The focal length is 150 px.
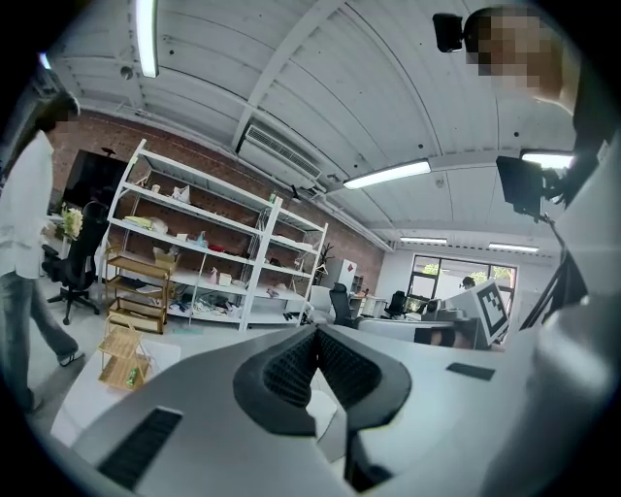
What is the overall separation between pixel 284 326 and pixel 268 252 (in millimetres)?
1336

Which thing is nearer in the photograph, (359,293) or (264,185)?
(264,185)

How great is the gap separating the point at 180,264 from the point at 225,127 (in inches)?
86.64

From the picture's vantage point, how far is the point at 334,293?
2268 mm

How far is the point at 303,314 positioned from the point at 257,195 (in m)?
2.307

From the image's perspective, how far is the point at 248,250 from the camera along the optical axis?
2.350m

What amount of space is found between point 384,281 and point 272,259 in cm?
426.4

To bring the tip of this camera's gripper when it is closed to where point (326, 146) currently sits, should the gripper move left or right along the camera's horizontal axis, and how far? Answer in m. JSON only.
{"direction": "right", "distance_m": 0.218}

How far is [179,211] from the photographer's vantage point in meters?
1.663

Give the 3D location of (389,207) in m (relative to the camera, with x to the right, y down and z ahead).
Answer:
(1.814, -1.008, 3.115)

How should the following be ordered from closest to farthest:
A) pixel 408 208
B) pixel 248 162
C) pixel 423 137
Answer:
pixel 423 137 → pixel 248 162 → pixel 408 208

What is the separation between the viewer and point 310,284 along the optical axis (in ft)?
8.025

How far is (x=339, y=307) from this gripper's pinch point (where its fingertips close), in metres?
2.242

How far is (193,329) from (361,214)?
13.715ft

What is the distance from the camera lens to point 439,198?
215.0cm

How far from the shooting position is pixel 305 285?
309.2 cm

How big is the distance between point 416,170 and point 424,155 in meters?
0.627

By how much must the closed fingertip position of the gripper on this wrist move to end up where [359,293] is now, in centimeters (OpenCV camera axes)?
(133.2, 117.4, 381.5)

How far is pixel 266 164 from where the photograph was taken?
2135mm

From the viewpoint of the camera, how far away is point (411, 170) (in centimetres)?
133.4

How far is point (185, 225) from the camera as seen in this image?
1.750 meters

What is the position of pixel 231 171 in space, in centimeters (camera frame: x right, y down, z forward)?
(-134.2, -131.8, 208.4)

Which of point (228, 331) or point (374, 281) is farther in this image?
point (374, 281)

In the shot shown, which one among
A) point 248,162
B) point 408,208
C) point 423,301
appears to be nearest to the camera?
point 248,162

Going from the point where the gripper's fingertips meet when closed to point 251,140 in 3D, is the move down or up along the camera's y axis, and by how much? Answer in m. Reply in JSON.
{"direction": "up", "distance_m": 1.560}

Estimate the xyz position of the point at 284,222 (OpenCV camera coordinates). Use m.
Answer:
(-0.518, -0.524, 2.727)

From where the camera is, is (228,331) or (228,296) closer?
(228,331)
